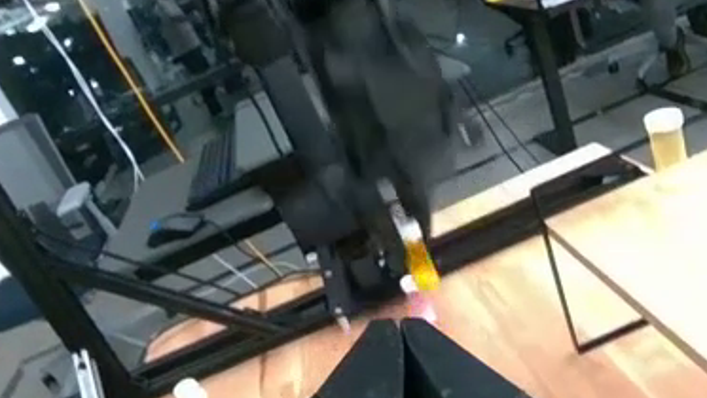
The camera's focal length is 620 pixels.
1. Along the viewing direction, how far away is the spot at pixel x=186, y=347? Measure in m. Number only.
0.84
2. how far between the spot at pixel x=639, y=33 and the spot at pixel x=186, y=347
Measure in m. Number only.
3.58
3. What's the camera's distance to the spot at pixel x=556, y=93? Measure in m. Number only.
2.77
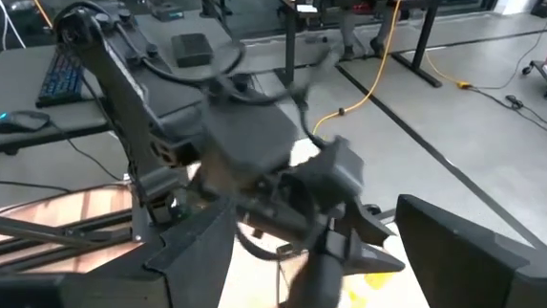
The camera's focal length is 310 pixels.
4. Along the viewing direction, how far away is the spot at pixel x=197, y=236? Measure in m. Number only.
0.07
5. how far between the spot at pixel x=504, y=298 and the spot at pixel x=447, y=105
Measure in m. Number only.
2.95
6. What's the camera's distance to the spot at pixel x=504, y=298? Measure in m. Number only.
0.06
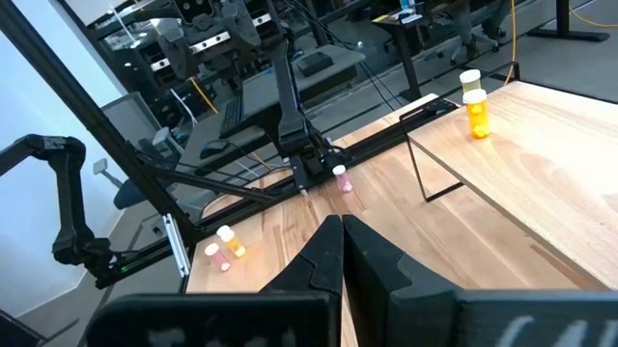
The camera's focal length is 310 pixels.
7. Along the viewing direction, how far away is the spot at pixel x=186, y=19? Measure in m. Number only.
0.42
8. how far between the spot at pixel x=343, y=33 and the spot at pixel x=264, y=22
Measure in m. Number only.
3.44
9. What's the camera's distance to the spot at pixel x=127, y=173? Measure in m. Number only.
0.68
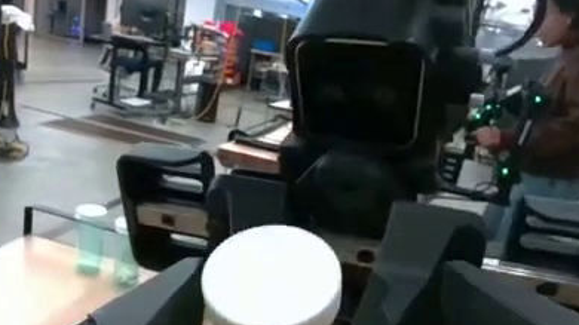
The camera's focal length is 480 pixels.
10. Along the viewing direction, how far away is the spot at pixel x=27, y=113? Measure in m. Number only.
5.01
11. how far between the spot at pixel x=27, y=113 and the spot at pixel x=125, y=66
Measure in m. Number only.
1.17
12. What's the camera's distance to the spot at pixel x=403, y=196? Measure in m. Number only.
0.18
